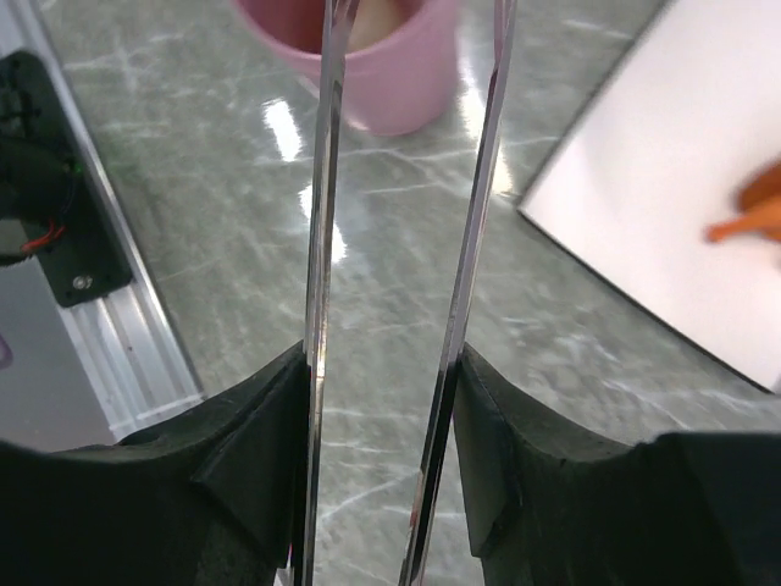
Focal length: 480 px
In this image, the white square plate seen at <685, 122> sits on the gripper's right.
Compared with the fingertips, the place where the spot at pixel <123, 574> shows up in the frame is lower.
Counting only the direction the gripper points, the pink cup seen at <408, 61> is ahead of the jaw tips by 15 centimeters.
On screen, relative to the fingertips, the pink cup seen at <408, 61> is higher.
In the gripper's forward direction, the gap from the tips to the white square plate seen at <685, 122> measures 21 centimeters.
